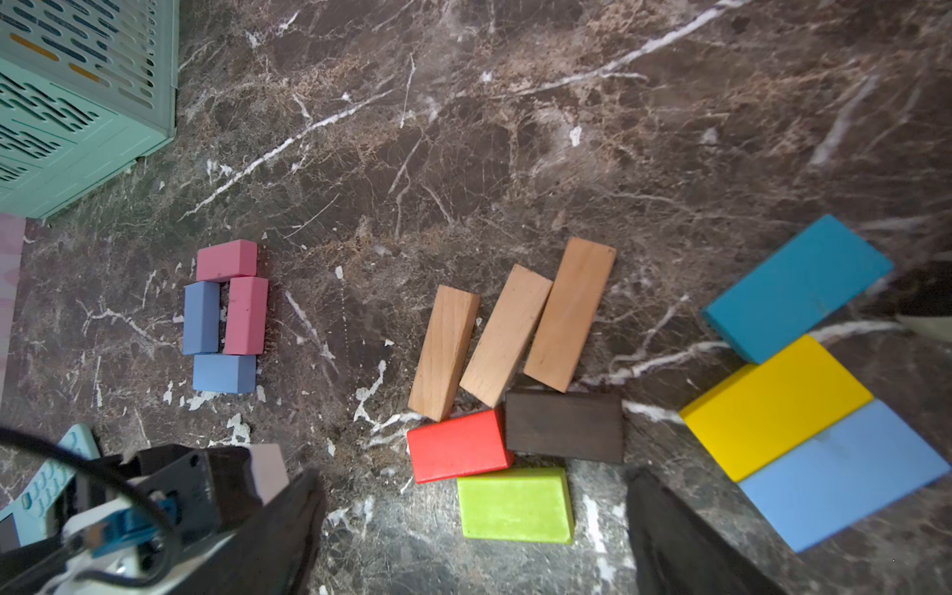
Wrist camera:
Depth of the dark brown block seen at 557,424 from the viewer? Give it in mm.

It's roughly 175 millimetres from the lens.

how much up/down does the arm need to go, in the tool frame, to face the lime-green block seen at 513,503 straight on
Give it in mm.

Offset is 84 millimetres down.

In gripper-forward terms, how far away is the pink block seen at 249,288 from the tips? Give it in mm.

Close to 185 millimetres.

Please estimate how far the lime-green block seen at 513,503 lies ahead of the gripper tips along its pointing axis. Give it in mm.

52 millimetres in the pointing direction.

